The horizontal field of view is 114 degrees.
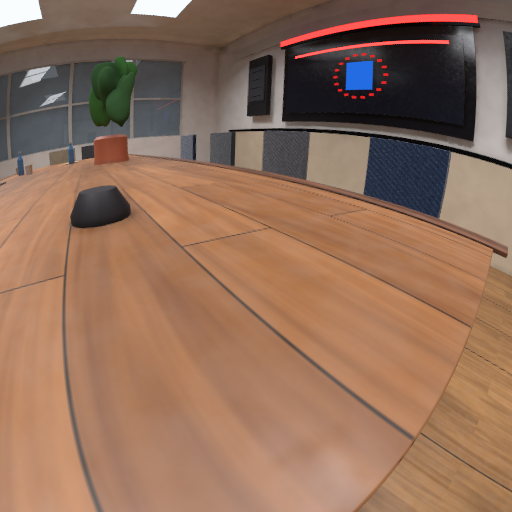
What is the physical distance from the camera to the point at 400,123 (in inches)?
101.51

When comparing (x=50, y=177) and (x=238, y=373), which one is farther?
(x=50, y=177)

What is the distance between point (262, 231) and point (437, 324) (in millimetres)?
216

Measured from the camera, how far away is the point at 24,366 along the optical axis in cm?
9.6

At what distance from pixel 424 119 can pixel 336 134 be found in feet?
4.62

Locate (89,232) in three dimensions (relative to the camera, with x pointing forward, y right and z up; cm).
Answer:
(28.8, -21.9, 3.1)

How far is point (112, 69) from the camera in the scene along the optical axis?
127.7 cm

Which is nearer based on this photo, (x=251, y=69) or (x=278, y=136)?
(x=278, y=136)

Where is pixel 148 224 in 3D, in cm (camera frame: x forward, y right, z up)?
(31.9, -14.2, 4.2)

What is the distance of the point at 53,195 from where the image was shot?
0.54 metres

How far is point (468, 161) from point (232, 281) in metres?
3.22

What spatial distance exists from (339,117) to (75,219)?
3.88 metres

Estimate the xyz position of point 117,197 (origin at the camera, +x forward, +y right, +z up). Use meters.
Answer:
(0.331, -0.202, 0.085)

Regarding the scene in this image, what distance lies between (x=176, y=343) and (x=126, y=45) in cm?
681.6

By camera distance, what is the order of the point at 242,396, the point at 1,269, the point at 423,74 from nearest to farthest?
the point at 242,396 < the point at 1,269 < the point at 423,74

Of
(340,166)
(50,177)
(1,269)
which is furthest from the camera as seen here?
(340,166)

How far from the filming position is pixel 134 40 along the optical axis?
13.042ft

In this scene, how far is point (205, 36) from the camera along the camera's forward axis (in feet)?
14.43

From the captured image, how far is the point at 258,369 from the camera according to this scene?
12.2cm

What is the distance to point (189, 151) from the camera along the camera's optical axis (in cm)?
326.3

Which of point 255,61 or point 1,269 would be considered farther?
point 255,61

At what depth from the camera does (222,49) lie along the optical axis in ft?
16.91

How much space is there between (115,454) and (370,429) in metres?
0.11
